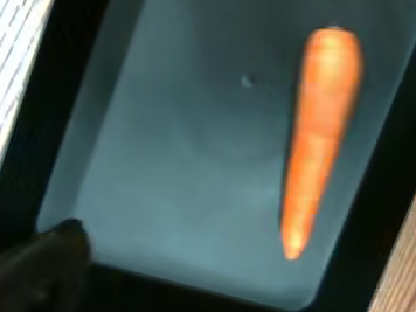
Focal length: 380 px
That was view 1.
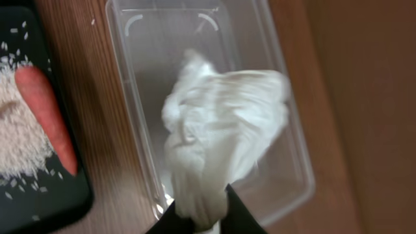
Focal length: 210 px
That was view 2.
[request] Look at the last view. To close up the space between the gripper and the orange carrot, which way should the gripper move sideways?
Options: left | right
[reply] left
